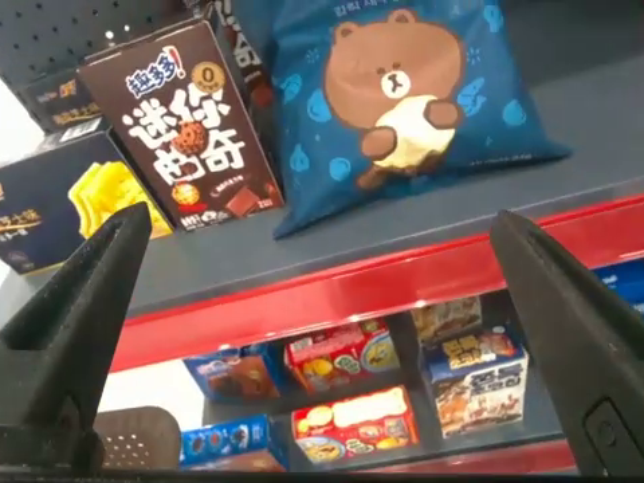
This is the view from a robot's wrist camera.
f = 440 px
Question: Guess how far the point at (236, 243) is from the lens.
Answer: about 0.331 meters

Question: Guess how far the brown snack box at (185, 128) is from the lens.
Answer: about 0.290 meters

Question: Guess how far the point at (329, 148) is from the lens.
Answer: about 0.278 meters

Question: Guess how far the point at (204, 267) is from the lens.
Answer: about 0.322 meters

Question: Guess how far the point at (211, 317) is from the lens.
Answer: about 0.308 meters

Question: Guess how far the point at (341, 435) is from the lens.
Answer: about 0.542 meters

